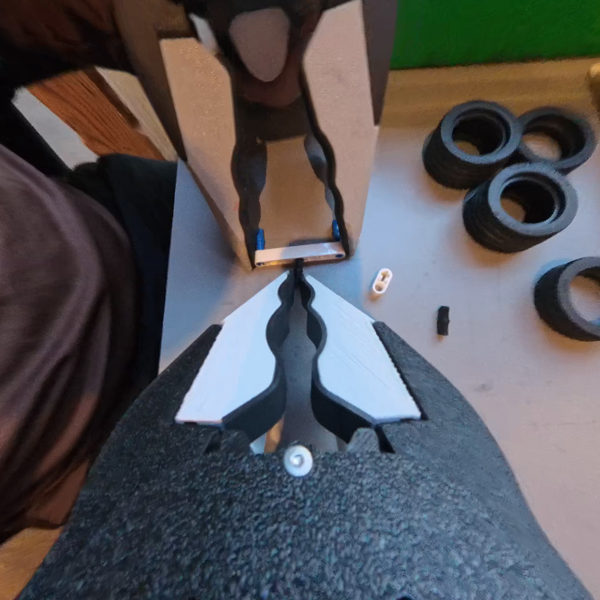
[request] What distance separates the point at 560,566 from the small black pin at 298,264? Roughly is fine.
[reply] around 5 in
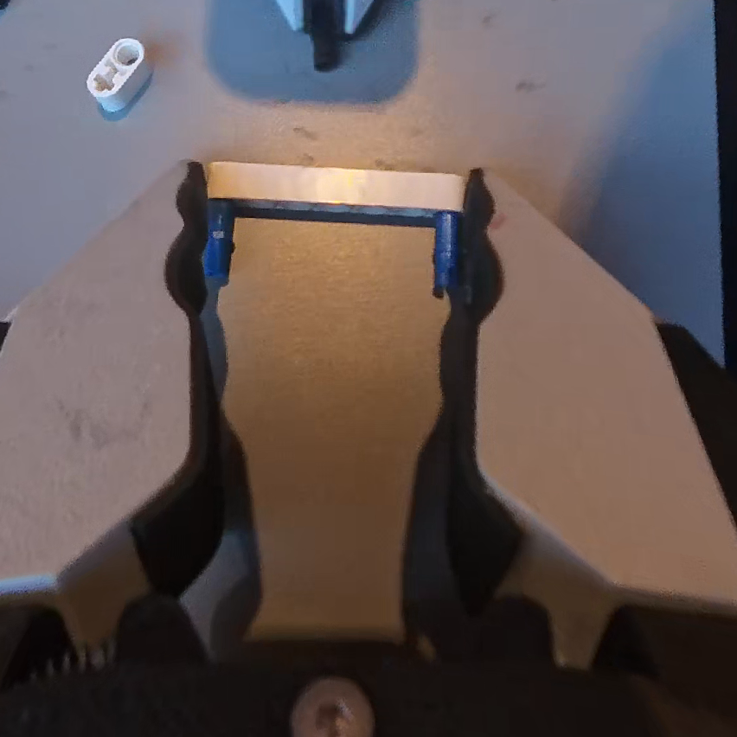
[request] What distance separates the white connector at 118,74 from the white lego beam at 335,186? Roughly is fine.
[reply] around 2 in
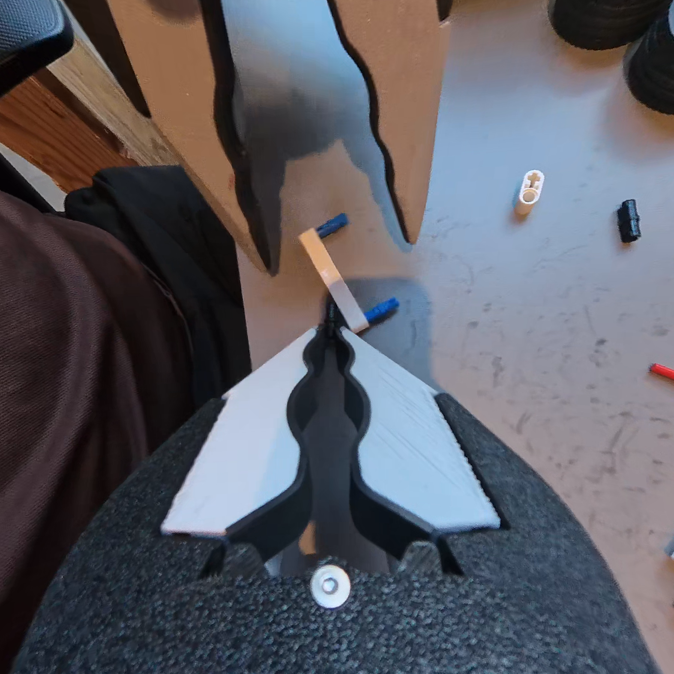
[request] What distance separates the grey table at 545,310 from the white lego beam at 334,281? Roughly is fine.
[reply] around 4 in
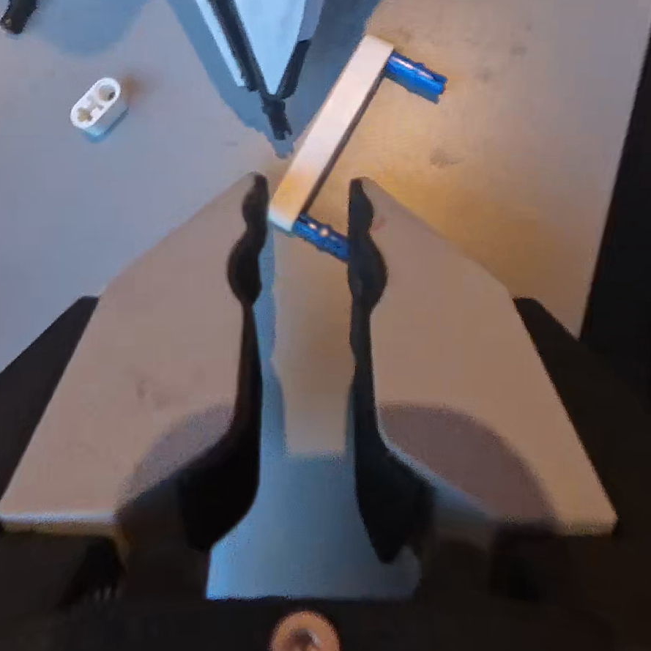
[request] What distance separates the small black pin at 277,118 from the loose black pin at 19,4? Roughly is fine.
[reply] around 3 in
